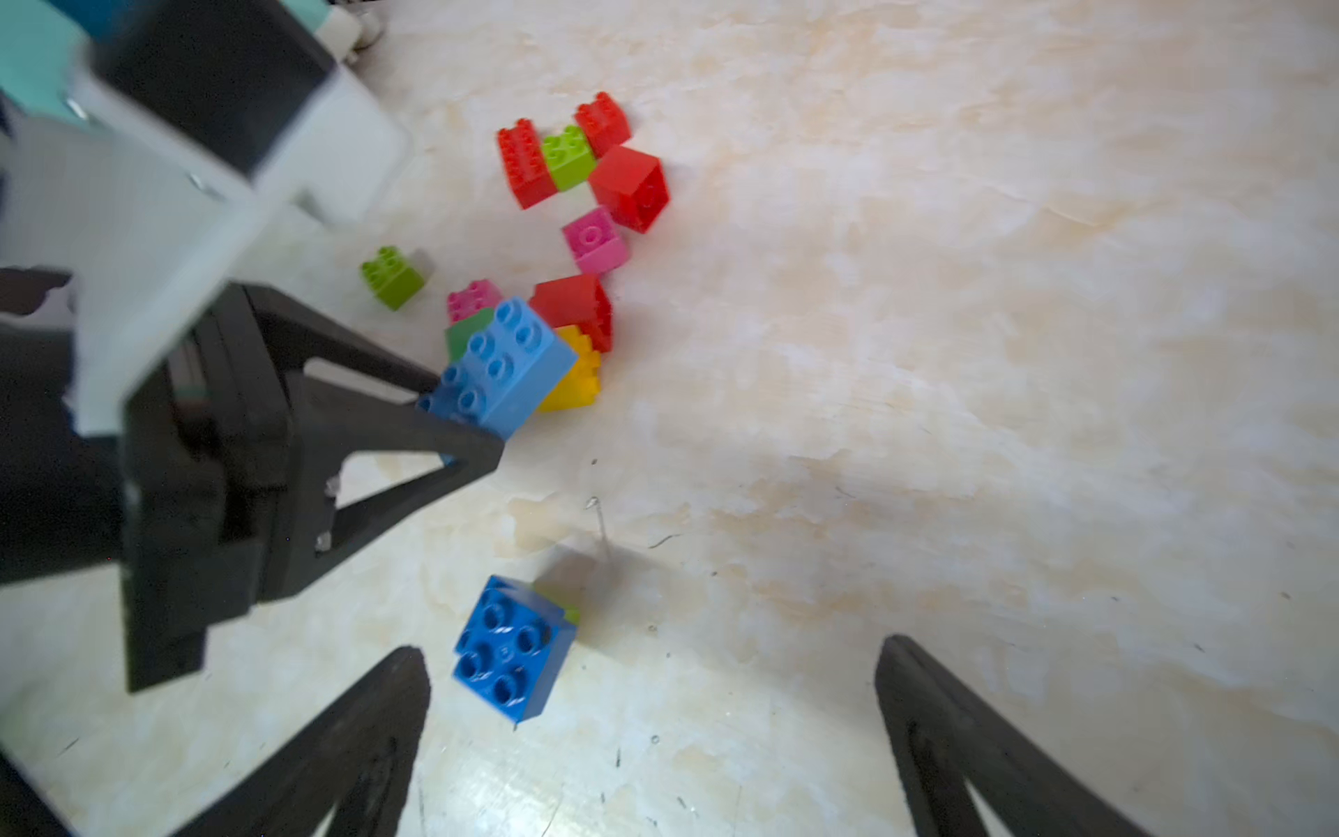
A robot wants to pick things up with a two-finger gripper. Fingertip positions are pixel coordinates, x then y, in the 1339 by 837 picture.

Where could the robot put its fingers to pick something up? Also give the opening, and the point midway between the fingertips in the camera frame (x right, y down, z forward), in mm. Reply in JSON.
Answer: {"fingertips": [[522, 550], [541, 753]], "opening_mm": 73, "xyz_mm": [-50, 94, 196]}

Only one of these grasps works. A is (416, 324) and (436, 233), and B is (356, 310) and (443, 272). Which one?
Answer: B

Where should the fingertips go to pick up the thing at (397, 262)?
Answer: [[370, 307], [425, 258]]

